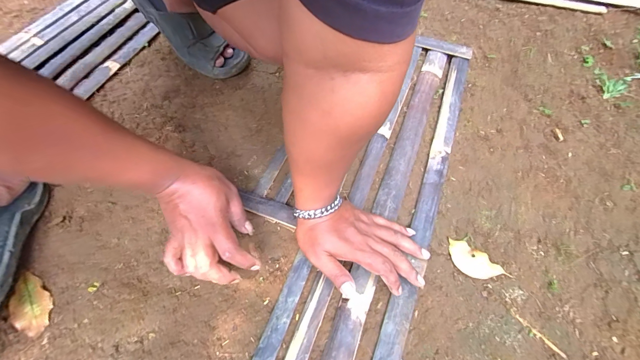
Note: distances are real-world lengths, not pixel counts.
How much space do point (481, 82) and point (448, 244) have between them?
368 millimetres

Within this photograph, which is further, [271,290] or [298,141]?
[271,290]

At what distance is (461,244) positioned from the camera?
0.422m

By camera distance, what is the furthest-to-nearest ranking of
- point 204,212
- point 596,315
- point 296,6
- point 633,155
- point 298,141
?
point 633,155, point 596,315, point 204,212, point 298,141, point 296,6

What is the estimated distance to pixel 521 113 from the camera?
567 millimetres

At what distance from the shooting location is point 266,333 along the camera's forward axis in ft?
1.182

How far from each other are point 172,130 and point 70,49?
0.314 meters

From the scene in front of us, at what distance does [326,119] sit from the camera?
247mm

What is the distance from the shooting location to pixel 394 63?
0.211 meters

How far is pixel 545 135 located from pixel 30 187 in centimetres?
82.9

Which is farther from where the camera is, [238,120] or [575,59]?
[575,59]

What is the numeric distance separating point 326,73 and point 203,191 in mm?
211

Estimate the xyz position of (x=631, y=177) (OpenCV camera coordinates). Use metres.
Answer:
(0.508, -0.004, 0.494)

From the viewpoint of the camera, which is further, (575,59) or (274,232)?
(575,59)

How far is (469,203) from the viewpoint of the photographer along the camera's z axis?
470 mm

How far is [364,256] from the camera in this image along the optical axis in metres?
0.361

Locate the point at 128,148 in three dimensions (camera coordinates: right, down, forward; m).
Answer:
(-0.191, -0.032, 0.301)

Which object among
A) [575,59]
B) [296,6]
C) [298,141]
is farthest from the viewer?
[575,59]

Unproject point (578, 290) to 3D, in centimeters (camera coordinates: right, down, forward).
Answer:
(34.4, 14.8, 40.3)

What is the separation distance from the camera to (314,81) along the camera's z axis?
0.753ft

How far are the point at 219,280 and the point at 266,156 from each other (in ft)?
0.729

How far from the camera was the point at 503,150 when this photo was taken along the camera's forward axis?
1.720ft

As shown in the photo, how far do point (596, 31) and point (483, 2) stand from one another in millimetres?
262
